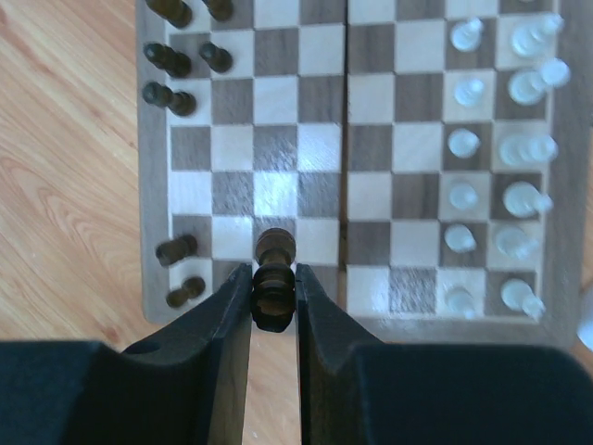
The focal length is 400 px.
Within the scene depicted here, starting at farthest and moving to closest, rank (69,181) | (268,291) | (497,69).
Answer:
(69,181) > (497,69) > (268,291)

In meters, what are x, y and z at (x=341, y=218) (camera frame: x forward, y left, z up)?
(0.263, -0.029, 0.003)

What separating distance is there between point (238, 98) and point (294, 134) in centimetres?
4.5

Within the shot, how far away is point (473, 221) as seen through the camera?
251 millimetres

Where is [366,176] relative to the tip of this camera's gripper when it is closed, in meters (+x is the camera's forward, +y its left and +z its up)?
(0.108, -0.053, 0.048)

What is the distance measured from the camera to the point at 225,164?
27.2 cm

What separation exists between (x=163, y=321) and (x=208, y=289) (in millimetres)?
44

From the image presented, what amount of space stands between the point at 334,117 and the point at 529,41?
0.117 meters

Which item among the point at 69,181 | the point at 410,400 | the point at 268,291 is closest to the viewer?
the point at 410,400

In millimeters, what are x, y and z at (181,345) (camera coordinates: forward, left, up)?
(73, 21, -23)

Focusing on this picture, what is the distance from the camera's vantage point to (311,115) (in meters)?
0.258

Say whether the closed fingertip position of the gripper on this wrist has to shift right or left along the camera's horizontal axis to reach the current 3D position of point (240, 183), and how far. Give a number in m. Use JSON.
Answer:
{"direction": "left", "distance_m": 0.030}

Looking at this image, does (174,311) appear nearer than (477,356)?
No

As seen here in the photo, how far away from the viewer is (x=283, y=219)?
0.883 feet

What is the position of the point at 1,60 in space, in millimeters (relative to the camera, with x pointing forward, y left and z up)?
(316, 239, 131)

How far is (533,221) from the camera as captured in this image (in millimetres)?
246

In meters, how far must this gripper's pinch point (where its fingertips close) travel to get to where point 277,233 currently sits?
0.025

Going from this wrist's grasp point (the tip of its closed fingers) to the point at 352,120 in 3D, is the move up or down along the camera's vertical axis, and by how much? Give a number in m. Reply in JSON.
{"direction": "up", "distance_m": 0.083}

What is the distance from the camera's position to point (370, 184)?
0.846 feet

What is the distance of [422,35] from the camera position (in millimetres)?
243

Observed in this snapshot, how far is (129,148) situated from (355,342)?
0.927 feet

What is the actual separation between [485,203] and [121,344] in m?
0.297

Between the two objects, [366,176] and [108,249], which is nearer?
[366,176]

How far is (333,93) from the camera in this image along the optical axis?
0.254 metres

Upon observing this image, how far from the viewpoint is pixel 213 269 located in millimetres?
282

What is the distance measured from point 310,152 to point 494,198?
11.8 cm

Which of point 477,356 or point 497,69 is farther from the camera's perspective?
point 497,69
